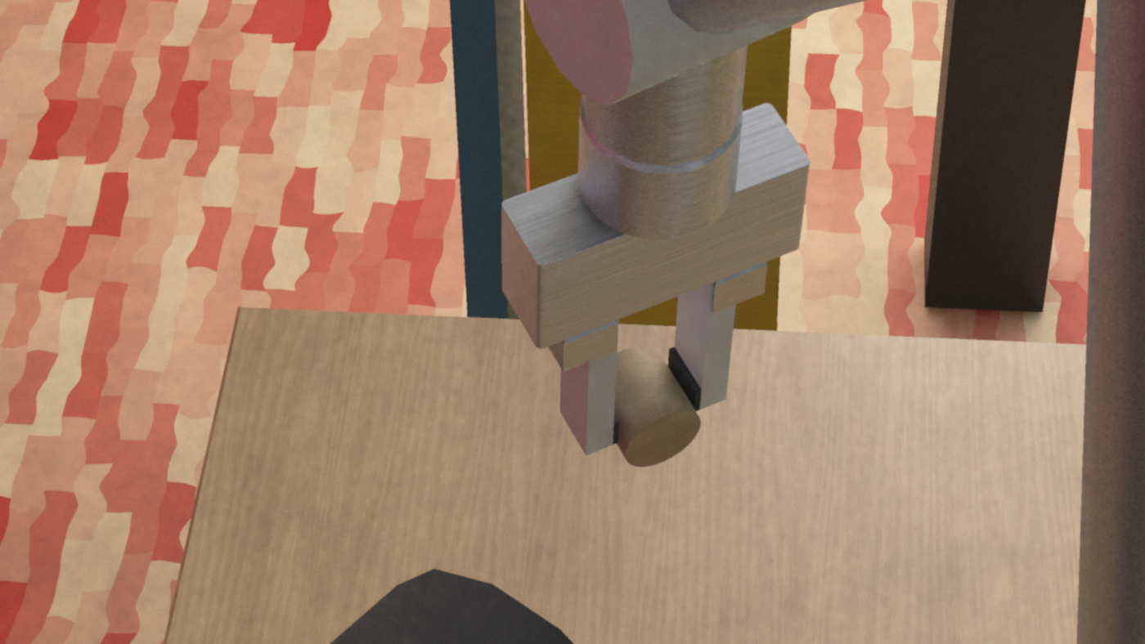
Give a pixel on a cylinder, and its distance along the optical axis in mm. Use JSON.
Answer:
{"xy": [651, 409], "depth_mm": 1109}

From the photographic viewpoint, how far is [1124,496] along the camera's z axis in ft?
2.630

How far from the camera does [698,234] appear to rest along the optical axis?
102.6 centimetres

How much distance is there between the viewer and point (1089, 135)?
2.809m

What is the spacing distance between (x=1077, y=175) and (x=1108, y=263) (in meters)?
2.041

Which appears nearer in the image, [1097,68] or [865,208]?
[1097,68]

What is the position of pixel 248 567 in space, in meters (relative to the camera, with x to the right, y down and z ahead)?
(-0.141, 0.107, 1.290)

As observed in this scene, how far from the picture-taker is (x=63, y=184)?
278.1cm

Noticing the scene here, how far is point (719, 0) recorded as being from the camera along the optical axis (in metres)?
0.868

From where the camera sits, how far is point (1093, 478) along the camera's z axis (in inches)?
31.99

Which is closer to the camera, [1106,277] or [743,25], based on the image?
[1106,277]

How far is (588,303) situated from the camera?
1.027m

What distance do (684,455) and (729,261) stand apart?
296 mm

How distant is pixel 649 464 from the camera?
113.0 centimetres

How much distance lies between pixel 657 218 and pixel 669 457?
0.543 feet

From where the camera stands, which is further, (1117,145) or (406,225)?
(406,225)

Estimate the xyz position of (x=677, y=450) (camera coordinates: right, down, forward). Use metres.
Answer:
(0.040, 0.049, 1.131)

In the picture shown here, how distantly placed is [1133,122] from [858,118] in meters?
2.114
